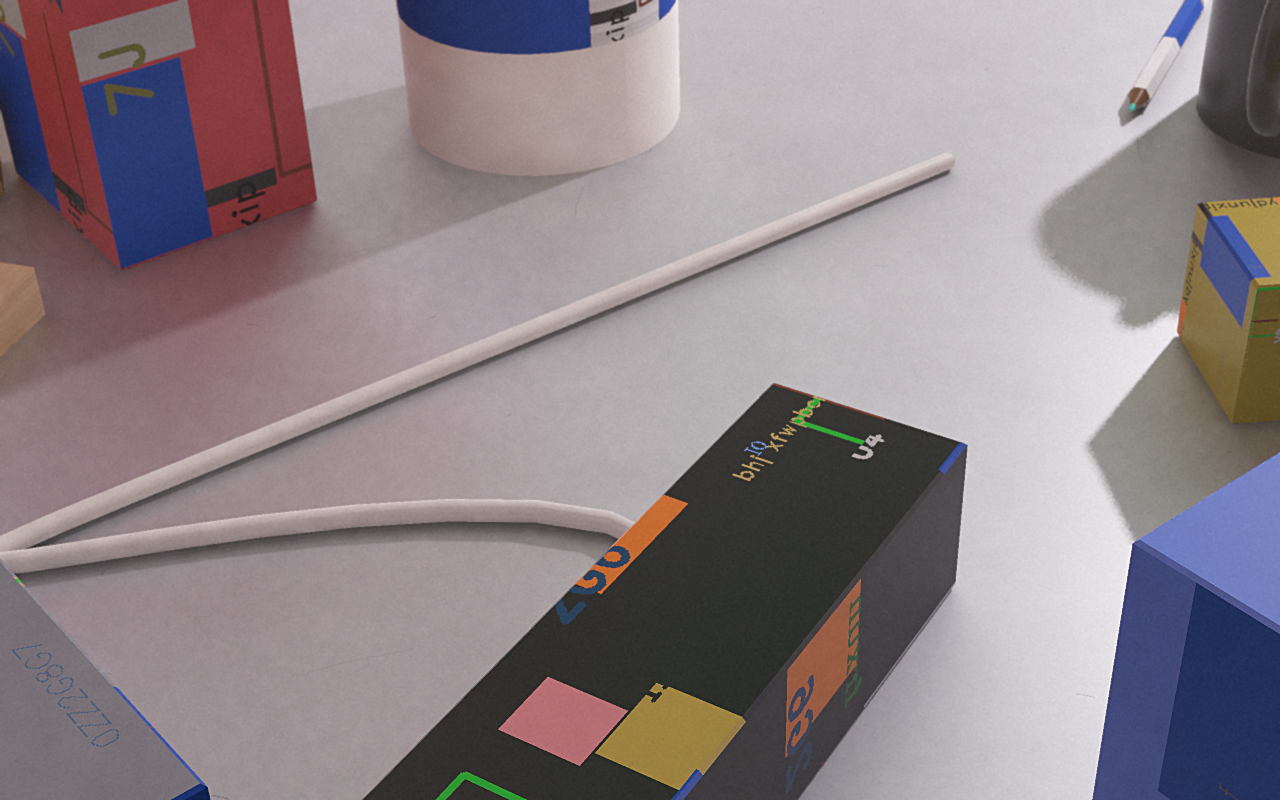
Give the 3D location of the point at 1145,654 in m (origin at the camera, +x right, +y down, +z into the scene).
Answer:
(0.086, 0.043, 0.316)

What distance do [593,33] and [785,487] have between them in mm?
219

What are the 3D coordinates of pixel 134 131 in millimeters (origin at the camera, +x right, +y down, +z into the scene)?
(-139, -74, 511)

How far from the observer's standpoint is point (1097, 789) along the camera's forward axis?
34.0 centimetres

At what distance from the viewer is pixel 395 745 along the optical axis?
0.371m

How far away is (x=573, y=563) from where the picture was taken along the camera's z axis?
1.365 ft

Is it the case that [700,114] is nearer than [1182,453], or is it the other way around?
[1182,453]

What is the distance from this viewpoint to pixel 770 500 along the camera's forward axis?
0.369 m

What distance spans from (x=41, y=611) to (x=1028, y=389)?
0.811 feet

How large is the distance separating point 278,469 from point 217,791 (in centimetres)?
10.5

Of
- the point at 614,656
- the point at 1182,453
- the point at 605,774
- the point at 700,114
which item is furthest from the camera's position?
the point at 700,114

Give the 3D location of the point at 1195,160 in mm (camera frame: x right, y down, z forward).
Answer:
(169, -73, 565)

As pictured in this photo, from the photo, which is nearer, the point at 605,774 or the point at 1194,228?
the point at 605,774

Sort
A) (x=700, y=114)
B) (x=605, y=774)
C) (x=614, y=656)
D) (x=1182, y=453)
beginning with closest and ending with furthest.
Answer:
(x=605, y=774), (x=614, y=656), (x=1182, y=453), (x=700, y=114)

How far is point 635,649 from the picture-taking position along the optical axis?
335 millimetres

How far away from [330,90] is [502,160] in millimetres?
89

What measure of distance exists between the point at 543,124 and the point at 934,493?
0.229 meters

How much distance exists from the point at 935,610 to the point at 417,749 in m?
0.131

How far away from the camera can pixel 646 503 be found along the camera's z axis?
0.433m

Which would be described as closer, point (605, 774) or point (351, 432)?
point (605, 774)

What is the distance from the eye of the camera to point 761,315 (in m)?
0.499

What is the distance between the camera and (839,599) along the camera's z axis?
345mm

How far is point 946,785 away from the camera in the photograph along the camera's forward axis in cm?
35.8
